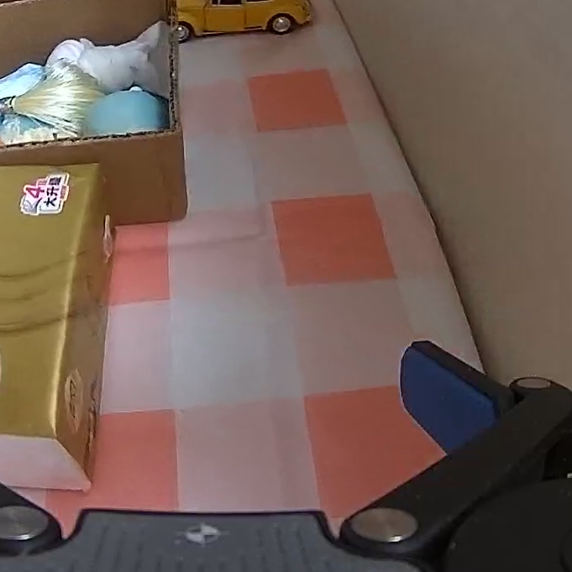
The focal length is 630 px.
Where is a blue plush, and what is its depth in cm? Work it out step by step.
Pixel: (128, 113)
Endpoints: (88, 114), (168, 108)
Span in pixels = sqrt((168 - 88)**2 + (114 - 108)**2) = 80 px
Real span ~ 4.1 cm
Distance = focal length * real span / span in pixels = 630 * 4.1 / 80 = 32.3 cm
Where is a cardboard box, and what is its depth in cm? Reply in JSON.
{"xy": [23, 185], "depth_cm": 27.0}
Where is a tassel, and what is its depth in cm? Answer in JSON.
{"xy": [56, 101], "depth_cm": 33.8}
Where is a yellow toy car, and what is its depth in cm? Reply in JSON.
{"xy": [241, 0], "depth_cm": 43.5}
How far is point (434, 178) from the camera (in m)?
0.33
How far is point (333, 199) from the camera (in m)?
0.34
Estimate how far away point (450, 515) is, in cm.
5.7
